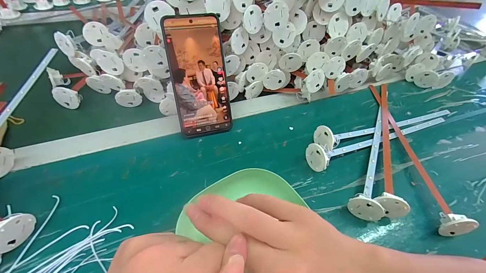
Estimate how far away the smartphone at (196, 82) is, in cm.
33.6
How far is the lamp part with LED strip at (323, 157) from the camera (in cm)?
38.3
